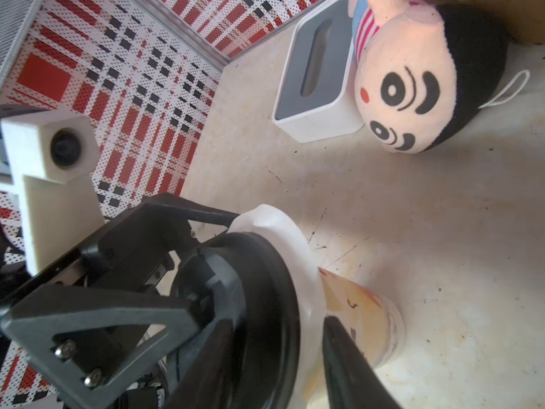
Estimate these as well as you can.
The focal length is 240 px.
Query: dist pixel column 508, row 330 to pixel column 389, row 14?
(A) 50.1 cm
(B) 25.7 cm
Result: B
Query: How far back from the lens is pixel column 309, row 94?
(A) 9.8 cm
(B) 58.8 cm
(C) 32.3 cm
(D) 17.8 cm
Result: C
Query: Of pixel column 524, row 233 and pixel column 389, row 14, which is a longer way from the camera?
(A) pixel column 524, row 233
(B) pixel column 389, row 14
Result: B
Query: From the camera, how far is pixel column 508, row 330?
(A) 17.1 cm
(B) 46.9 cm
(C) 28.3 cm
Result: A
Query: Need depth of pixel column 6, row 58 from the camera.
(A) 48.1 cm
(B) 27.7 cm
Result: A
